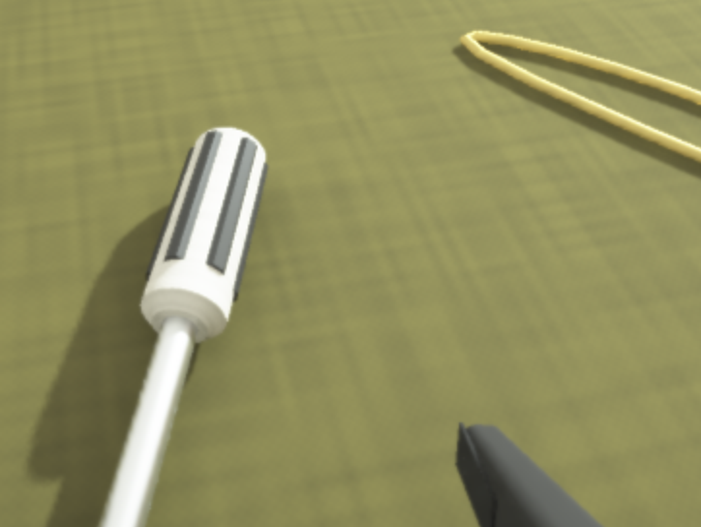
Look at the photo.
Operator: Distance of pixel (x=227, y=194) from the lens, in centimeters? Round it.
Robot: about 16 cm
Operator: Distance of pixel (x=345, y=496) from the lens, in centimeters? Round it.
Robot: about 14 cm
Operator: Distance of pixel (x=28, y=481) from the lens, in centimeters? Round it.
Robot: about 13 cm
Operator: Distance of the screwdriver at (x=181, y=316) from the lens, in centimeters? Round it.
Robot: about 14 cm
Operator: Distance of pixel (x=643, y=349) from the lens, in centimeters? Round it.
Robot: about 17 cm
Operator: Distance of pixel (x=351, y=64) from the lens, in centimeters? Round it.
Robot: about 22 cm
